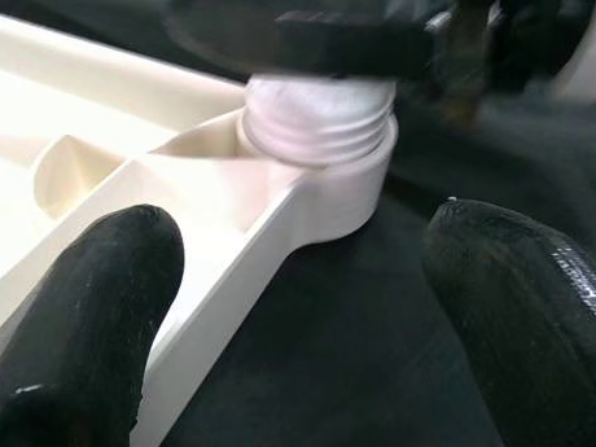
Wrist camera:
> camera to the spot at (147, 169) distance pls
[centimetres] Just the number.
14.8
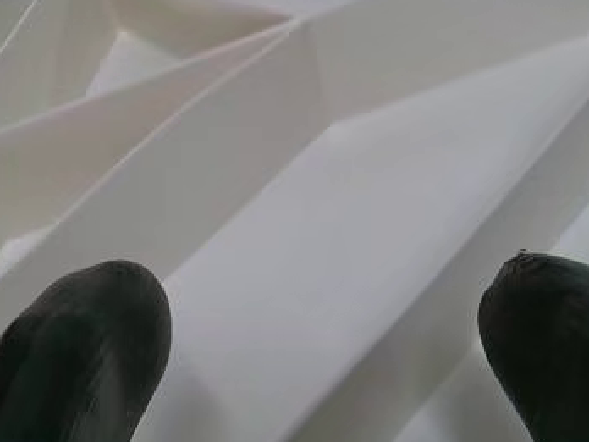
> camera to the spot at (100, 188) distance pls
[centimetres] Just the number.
14.3
